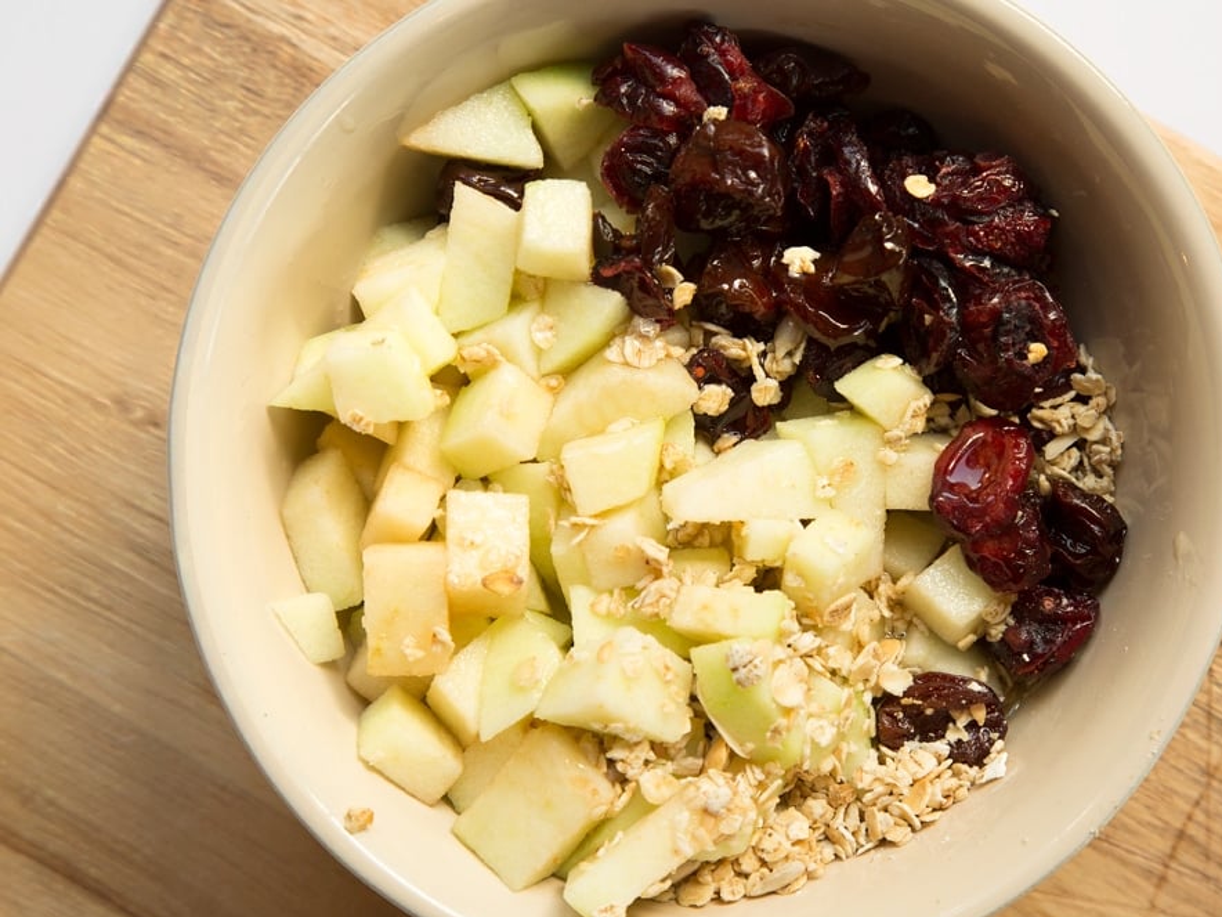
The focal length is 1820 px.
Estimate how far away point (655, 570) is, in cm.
23.2
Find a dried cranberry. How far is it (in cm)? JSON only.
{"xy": [1012, 343], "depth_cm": 23.2}
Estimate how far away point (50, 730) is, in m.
0.26
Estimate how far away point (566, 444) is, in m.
0.24
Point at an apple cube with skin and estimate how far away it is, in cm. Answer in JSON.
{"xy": [748, 486], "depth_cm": 23.2}
